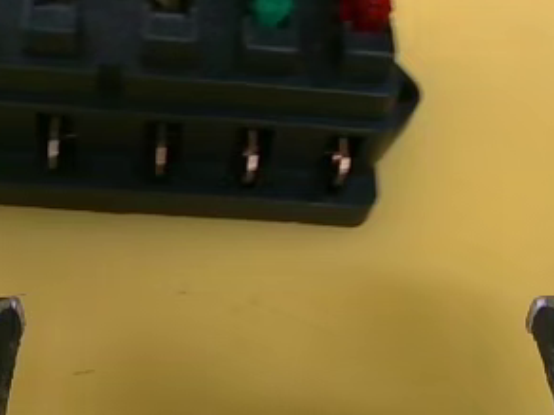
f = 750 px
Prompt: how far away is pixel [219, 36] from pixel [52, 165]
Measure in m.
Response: 0.036m

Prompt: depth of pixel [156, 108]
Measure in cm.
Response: 12.4cm

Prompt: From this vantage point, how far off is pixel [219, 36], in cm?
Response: 12.4cm

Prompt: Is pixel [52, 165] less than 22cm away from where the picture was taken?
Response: yes

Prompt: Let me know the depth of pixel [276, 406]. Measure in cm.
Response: 12.4cm

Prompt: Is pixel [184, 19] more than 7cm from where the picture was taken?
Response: yes

